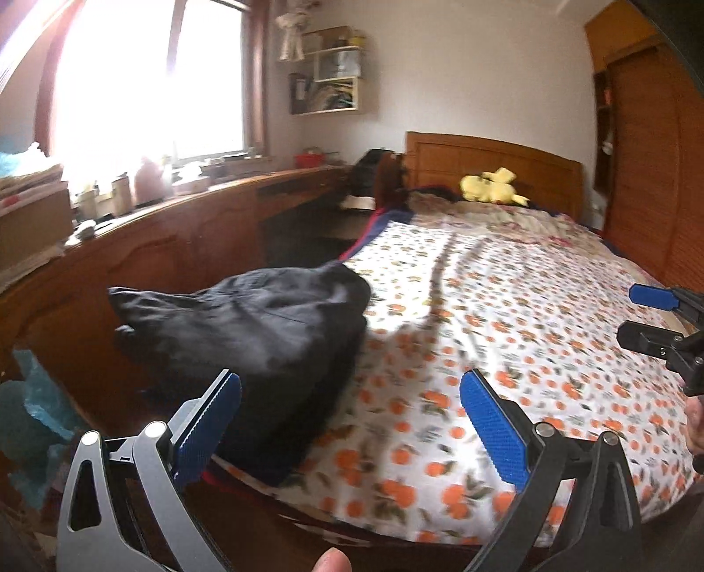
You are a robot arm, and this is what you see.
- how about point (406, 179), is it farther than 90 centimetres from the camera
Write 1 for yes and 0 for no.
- 1
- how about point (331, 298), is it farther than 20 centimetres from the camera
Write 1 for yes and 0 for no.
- 1
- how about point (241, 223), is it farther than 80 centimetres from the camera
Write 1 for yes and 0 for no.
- 1
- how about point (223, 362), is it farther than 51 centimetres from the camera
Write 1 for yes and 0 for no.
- 0
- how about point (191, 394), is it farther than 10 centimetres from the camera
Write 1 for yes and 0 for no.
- 1
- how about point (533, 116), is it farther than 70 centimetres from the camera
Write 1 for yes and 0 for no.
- 1
